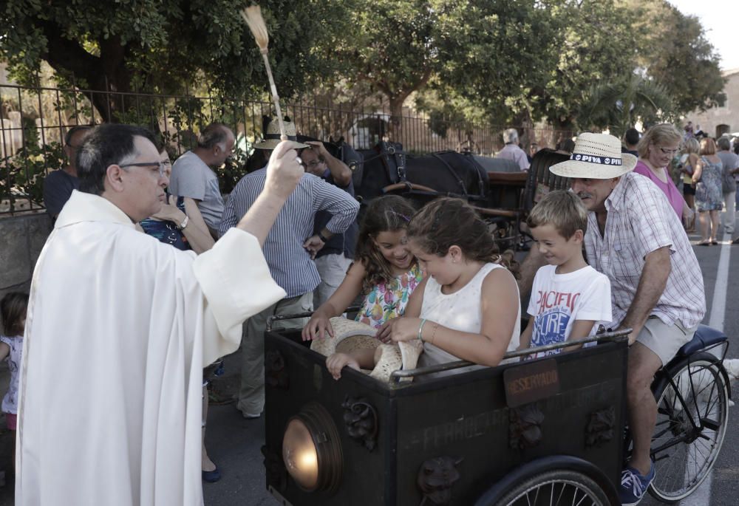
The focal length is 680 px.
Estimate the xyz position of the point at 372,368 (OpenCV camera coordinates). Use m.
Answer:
(0.01, 0.43, 2.57)

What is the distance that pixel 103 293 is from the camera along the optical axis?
6.52 ft

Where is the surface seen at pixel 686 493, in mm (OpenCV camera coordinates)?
(1642, 1246, 3551)

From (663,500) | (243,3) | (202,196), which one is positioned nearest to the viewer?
(663,500)

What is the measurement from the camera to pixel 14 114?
49.5 ft

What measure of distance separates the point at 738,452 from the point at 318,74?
24.5 feet

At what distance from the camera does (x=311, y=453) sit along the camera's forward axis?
2.33 m

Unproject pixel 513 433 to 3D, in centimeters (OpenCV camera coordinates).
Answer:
(48, 60, 228)

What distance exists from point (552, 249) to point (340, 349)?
100 cm

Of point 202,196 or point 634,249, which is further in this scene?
point 202,196

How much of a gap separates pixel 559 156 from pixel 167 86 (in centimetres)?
553

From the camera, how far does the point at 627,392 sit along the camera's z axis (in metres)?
3.14

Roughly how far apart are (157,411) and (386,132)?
9.13m

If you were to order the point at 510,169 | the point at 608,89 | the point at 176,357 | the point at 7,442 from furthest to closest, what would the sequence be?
the point at 608,89 > the point at 510,169 > the point at 7,442 > the point at 176,357

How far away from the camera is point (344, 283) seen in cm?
332

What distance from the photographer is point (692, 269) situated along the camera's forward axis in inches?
130

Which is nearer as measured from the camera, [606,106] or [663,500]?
[663,500]

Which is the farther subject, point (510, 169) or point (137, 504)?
point (510, 169)

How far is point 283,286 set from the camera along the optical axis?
483 cm

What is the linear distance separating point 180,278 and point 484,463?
1151mm

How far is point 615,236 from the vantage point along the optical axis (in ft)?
10.7

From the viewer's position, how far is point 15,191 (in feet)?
18.3

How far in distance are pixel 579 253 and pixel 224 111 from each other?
18.1 feet
